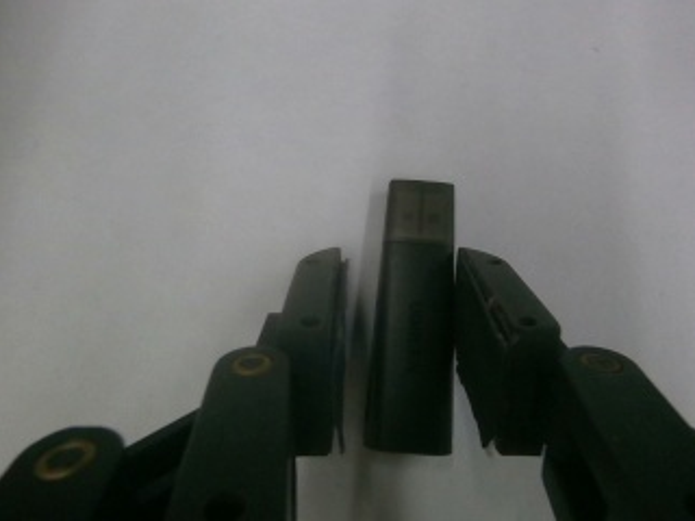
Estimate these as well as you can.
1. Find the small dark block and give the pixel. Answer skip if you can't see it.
x=413, y=326
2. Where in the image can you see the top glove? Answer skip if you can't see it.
skip
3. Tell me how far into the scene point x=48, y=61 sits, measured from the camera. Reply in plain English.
Close to 12.5 cm.
